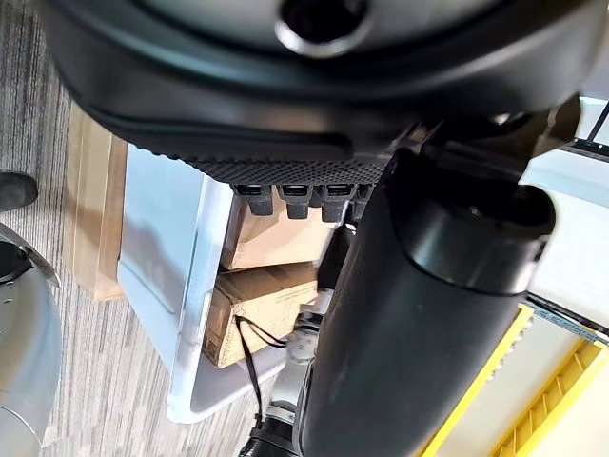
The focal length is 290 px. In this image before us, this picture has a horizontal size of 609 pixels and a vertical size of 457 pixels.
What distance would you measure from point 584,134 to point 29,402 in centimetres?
114.5

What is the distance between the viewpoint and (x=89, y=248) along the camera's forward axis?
526 mm

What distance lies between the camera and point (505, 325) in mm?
55

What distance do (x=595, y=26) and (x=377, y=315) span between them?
53mm

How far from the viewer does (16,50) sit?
0.454m

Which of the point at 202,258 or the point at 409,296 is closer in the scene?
the point at 409,296

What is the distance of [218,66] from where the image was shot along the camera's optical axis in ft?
0.131

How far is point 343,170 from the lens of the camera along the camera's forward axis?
0.267 ft

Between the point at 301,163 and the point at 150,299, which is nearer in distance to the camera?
the point at 301,163

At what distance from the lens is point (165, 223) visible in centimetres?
44.2

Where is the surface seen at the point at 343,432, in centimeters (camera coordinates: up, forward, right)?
(-5.4, 8.3, 0.7)

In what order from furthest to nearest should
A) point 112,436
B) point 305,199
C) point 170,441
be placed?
point 170,441, point 112,436, point 305,199

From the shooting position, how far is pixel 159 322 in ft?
1.523

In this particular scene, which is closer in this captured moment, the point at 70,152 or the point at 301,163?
the point at 301,163

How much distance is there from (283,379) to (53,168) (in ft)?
1.969

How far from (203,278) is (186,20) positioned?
12.08 inches

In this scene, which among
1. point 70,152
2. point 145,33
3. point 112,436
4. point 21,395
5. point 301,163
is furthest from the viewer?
point 112,436

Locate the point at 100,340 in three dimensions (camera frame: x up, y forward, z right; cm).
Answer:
(-25.6, 75.9, -56.8)

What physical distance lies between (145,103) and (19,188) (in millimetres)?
703

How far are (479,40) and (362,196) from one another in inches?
4.13

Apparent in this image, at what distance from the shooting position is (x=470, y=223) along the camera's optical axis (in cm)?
4.6

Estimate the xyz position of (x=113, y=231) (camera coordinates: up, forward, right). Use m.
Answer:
(0.018, 0.510, -0.359)

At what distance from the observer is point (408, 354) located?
0.198 feet
